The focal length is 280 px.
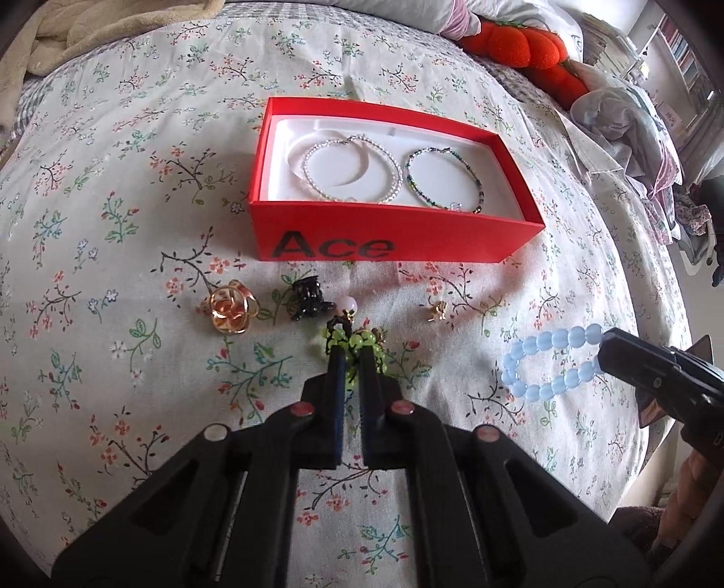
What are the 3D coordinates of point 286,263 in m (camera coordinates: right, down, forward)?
(-0.038, -0.013, 0.163)

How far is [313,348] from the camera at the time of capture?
0.15 meters

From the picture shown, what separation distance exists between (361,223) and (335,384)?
3.05 inches

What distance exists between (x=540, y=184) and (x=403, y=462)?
347 mm

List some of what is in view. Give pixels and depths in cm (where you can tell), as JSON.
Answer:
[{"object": "black hair clip", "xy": [307, 299], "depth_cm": 14.4}, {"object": "flowered bedspread", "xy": [135, 190], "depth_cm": 15.0}, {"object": "pale blue bead bracelet", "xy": [549, 362]}, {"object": "white bead bracelet", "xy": [350, 170]}, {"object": "small gold charm", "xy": [437, 311], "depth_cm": 16.5}, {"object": "gold rose brooch", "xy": [229, 308], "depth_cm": 13.9}]

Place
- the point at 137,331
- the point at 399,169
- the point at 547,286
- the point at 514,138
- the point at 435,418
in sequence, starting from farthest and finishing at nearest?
the point at 514,138, the point at 547,286, the point at 399,169, the point at 137,331, the point at 435,418

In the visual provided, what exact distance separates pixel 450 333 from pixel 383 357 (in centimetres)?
4.7

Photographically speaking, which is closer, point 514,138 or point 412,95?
point 412,95

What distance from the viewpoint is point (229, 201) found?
16.6 cm

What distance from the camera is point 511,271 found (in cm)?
19.4

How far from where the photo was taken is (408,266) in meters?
0.18

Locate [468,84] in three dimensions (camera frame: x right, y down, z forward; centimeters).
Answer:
(18.4, -31.0, 32.0)

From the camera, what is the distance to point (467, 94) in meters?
0.32

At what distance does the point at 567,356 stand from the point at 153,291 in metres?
0.31

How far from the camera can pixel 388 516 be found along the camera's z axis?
0.11 m

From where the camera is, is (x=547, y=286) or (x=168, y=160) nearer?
(x=168, y=160)

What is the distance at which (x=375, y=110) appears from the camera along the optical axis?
160mm

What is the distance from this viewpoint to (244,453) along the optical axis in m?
0.06
